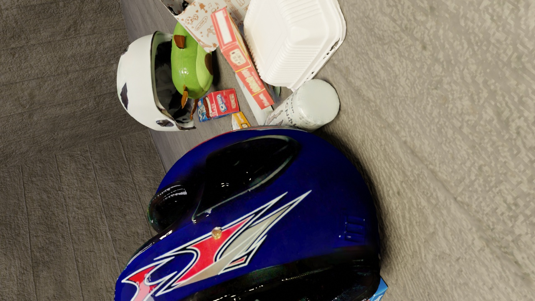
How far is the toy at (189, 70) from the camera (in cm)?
85.4
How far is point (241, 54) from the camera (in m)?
0.552
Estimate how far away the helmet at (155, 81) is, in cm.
90.7
